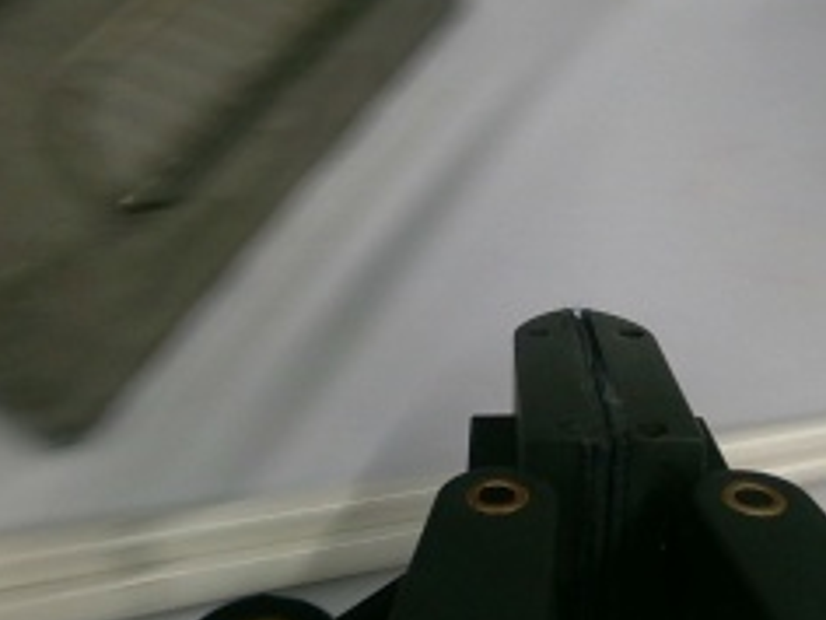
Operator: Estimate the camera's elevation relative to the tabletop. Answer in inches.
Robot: It's 5.5 inches up.
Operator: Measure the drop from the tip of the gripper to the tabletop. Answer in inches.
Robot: The tips are 1.4 inches up.
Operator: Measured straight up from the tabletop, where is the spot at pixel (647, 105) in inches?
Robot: It's 0.0 inches up.
